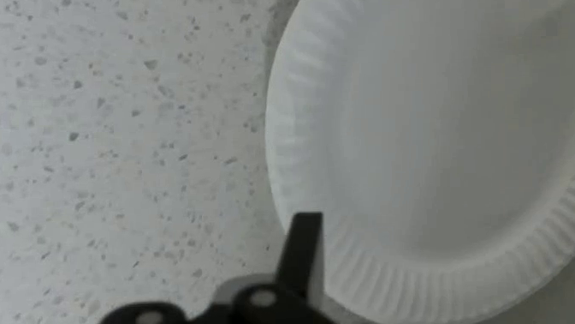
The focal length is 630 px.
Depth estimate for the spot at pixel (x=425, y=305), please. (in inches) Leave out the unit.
13.3
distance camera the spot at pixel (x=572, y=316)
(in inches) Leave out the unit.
15.3
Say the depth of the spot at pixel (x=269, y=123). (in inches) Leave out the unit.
11.1
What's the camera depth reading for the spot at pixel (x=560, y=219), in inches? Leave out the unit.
14.1
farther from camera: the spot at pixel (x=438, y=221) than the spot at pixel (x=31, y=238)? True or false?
True.
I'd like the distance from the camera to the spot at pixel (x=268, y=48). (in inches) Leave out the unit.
10.9
